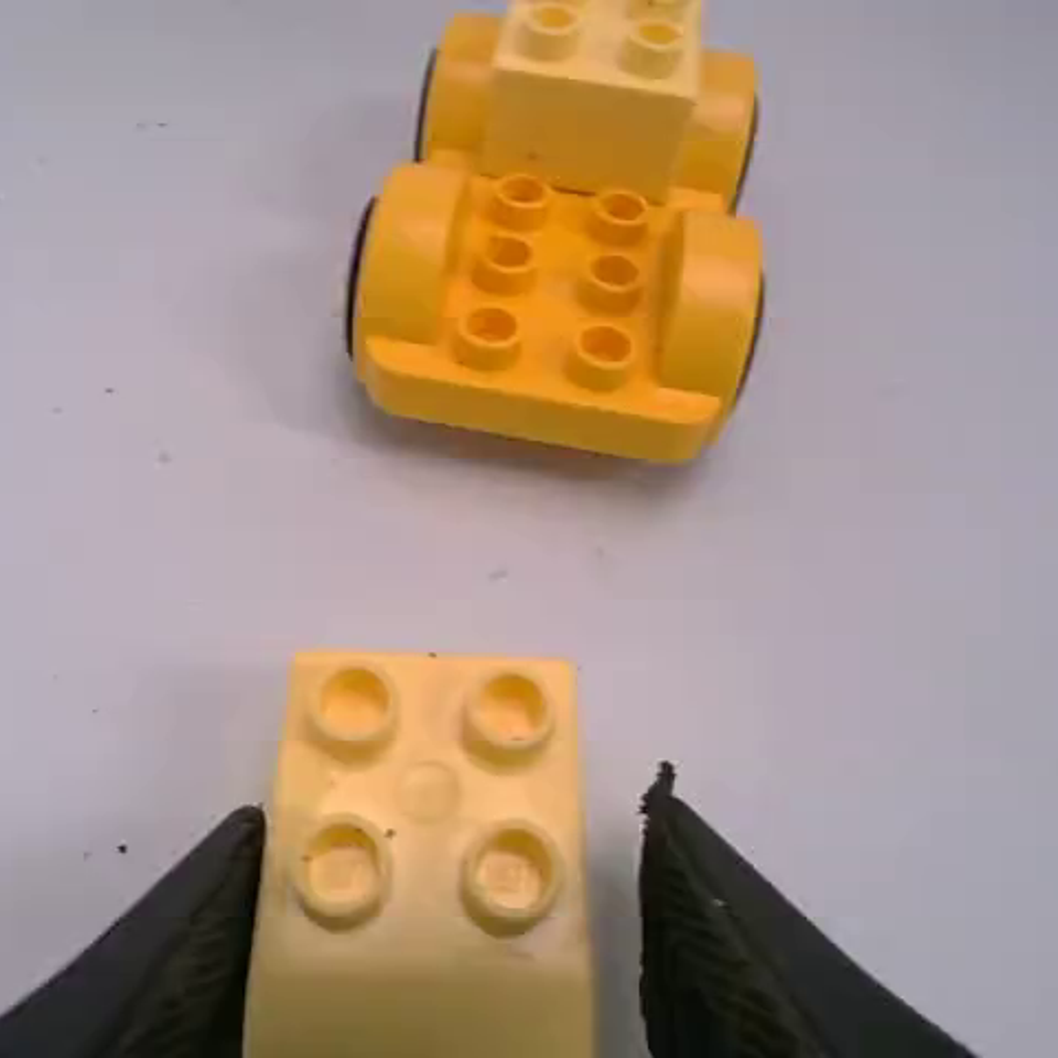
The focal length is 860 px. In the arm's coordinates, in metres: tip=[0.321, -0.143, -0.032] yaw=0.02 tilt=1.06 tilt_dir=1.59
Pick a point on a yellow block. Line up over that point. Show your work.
Yellow block: pixel (424, 882)
Spot straight below the gripper: (459, 849)
Error right in the picture ≈ -0.003 m
Error up in the picture ≈ -0.006 m
Picture right, in the arm's axes = (cos(yaw), sin(yaw)) = (cos(0.02), sin(0.02)) = (1.000, 0.020)
Picture up, in the arm's axes = (-sin(yaw), cos(yaw)) = (-0.020, 1.000)
Move = error right × picture right + error up × picture up = -0.003 × (1.000, 0.020) + (-0.006) × (-0.020, 1.000) = (-0.003, -0.006) m
Goal = tip + move = (0.321, -0.143) + (-0.003, -0.006) = (0.318, -0.149) m
Length of the move = √((-0.003)² + (-0.006)²) = 0.007 m
Lined up to begin with (within 0.02 m)? 0.007 < 0.02, so yes
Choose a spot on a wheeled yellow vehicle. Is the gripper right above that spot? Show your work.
Wheeled yellow vehicle: pixel (556, 285)
Spot straight below the gripper: (459, 849)
Error right in the picture ≈ 0.015 m
Error up in the picture ≈ 0.077 m
Picture right, in the arm's axes = (cos(yaw), sin(yaw)) = (cos(0.02), sin(0.02)) = (1.000, 0.020)
Picture up, in the arm's axes = (-sin(yaw), cos(yaw)) = (-0.020, 1.000)
Move = error right × picture right + error up × picture up = 0.015 × (1.000, 0.020) + 0.077 × (-0.020, 1.000) = (0.013, 0.077) m
Goal = tip + move = (0.321, -0.143) + (0.013, 0.077) = (0.334, -0.066) m
Length of the move = √(0.013² + 0.077²) = 0.078 m
Lined up (within 0.02 m)? 0.078 ≥ 0.02, so no
